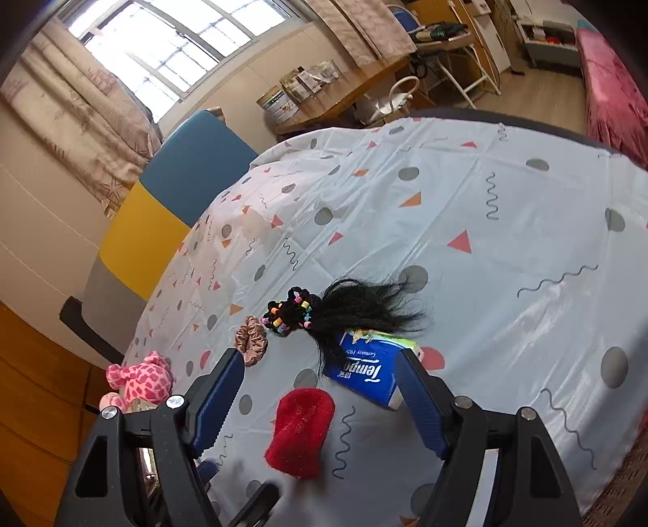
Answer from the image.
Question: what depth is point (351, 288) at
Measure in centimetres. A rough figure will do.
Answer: Its depth is about 21 cm.

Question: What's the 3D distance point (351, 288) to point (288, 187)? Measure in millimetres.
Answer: I'd say 323 mm.

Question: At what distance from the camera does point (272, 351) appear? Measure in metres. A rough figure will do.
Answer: 0.30 m, roughly.

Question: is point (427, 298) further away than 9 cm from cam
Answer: yes

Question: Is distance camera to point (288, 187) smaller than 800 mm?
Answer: yes

